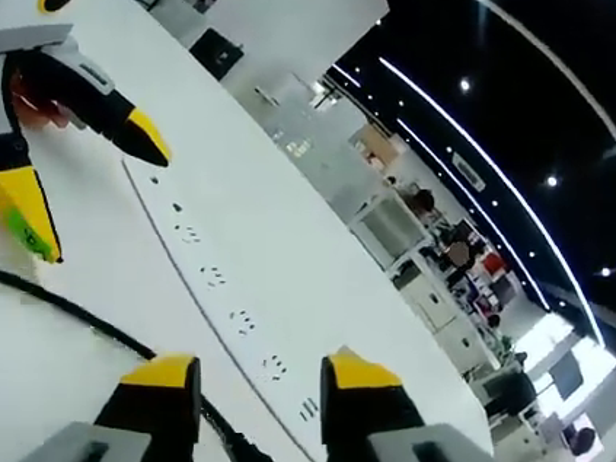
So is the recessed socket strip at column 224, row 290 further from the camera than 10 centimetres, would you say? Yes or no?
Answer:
Yes
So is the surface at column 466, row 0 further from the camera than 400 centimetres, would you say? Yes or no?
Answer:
No
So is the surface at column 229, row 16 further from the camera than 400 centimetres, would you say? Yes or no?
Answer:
No
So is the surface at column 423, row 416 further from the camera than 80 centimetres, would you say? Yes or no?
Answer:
No
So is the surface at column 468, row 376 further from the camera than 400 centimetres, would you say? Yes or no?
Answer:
No
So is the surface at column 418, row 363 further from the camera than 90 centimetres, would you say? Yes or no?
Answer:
No
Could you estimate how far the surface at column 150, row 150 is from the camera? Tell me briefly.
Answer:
Approximately 20.0 centimetres.
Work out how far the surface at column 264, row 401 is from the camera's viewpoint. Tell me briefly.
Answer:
About 19.0 centimetres.
